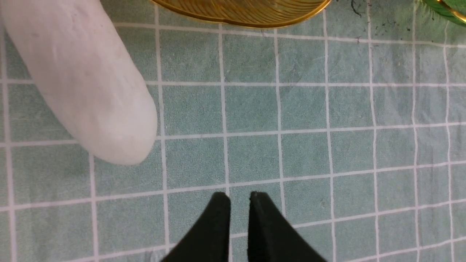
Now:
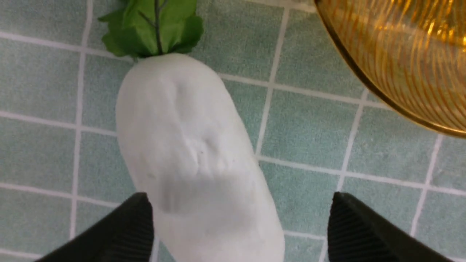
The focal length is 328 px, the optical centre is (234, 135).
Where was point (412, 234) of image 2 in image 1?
[224, 121]
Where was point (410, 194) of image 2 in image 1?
[213, 91]
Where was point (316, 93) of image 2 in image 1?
[120, 23]
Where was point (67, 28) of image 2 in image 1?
out of view
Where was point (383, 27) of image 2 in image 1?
out of view
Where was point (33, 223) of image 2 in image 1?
out of view
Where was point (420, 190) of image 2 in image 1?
[219, 86]
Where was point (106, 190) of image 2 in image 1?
out of view
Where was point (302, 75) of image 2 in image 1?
[106, 11]
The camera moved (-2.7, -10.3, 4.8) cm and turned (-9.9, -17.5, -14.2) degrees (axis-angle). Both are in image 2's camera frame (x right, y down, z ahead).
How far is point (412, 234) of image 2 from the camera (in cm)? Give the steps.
In image 1: (224, 121)
Lens distortion: small
With the camera's turn undone = (224, 121) rotated by (9.9, 17.5, 14.2) degrees = (338, 72)
Parallax in y = 72 - 234 = -162 px
Pixels from centre = 72 - 135 = -63 px
Depth = (focal length × move down - pixels from centre × move ahead) / parallax = (328 × (-10.3) - (-63) × 4.8) / (-162) = (-3378.4 - (-302.4)) / (-162) = -3076 / (-162) = 19.0 cm
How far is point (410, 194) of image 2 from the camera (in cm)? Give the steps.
In image 1: (213, 91)
Lens distortion: small
With the camera's turn undone = (213, 91) rotated by (9.9, 17.5, 14.2) degrees = (335, 38)
Parallax in y = 38 - 194 = -156 px
Pixels from centre = 38 - 135 = -97 px
Depth = (focal length × move down - pixels from centre × move ahead) / parallax = (328 × (-10.3) - (-97) × 4.8) / (-156) = (-3378.4 - (-465.6)) / (-156) = -2912.8 / (-156) = 18.7 cm
